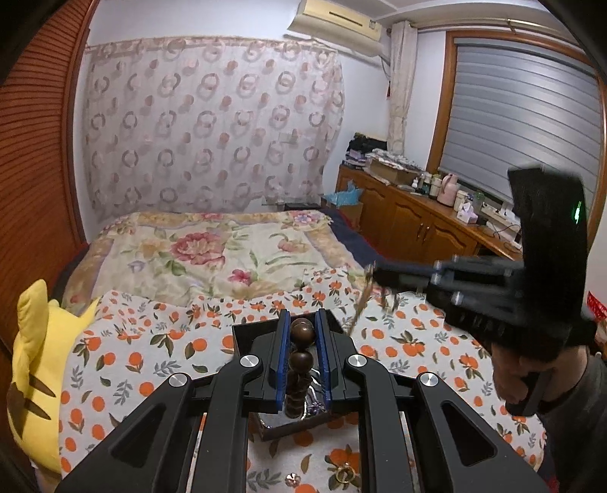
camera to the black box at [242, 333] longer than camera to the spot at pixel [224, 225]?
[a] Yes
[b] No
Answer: b
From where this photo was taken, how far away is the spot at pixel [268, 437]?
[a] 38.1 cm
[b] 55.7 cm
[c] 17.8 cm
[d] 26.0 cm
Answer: c
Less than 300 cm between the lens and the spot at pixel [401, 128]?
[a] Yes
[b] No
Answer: a
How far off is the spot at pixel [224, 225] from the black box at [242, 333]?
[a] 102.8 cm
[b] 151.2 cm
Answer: a
